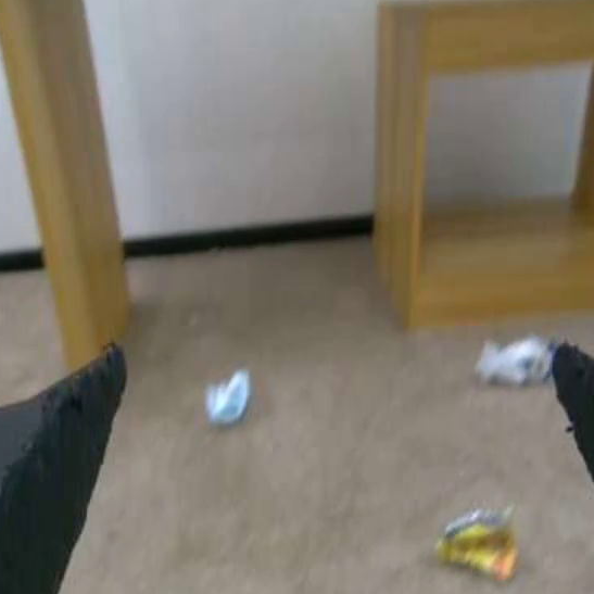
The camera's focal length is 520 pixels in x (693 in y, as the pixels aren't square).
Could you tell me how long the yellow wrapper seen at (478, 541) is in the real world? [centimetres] About 9.9 centimetres.
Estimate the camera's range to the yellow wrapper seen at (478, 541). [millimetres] The yellow wrapper seen at (478, 541) sits about 655 millimetres away.
